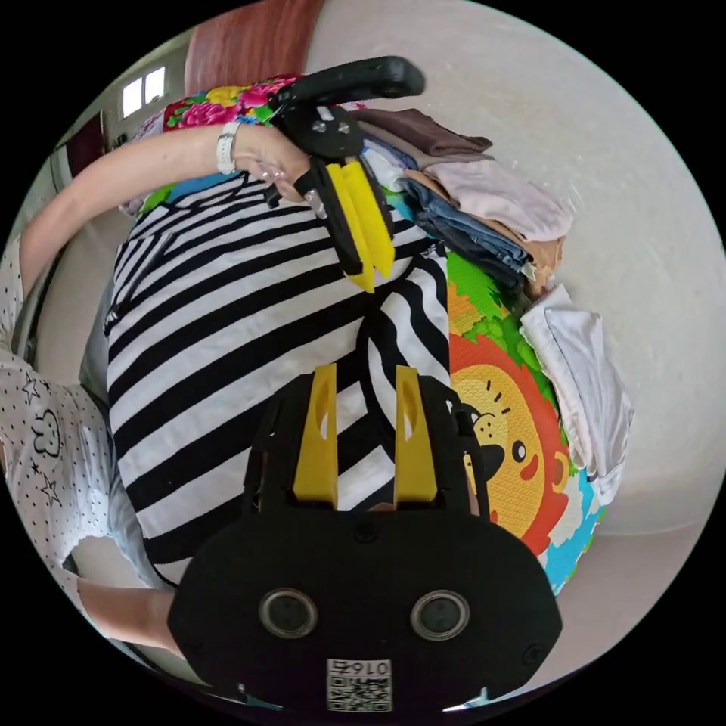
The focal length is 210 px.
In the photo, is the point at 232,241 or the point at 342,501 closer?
the point at 342,501

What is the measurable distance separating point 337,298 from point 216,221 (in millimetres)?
353

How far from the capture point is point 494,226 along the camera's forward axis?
1.096 ft

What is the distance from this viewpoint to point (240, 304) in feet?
0.893

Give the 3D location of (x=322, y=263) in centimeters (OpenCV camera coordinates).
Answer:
(-7.3, -18.1, 33.1)

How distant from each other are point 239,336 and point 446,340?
0.987ft

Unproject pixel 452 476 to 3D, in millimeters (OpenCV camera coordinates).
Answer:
(29, 35, 63)

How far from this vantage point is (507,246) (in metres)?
0.334

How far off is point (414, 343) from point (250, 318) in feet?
0.765

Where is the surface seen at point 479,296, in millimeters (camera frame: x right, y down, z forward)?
(242, -157, 400)

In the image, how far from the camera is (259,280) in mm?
293

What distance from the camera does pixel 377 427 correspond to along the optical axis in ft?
0.819

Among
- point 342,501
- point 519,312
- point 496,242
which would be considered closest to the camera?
point 342,501

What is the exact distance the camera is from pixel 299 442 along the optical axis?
7.4 centimetres

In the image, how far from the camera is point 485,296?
406 mm

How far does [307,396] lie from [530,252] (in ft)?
1.594

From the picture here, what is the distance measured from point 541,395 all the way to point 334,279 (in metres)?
0.453

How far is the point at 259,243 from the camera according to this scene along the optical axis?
12.66 inches

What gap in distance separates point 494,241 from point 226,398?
54.1 cm

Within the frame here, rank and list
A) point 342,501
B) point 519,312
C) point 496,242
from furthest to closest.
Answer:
point 519,312 > point 496,242 > point 342,501

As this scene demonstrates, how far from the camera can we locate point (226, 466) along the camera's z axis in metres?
0.198

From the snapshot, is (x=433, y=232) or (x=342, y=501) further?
(x=433, y=232)

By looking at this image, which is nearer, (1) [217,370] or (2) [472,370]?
(1) [217,370]
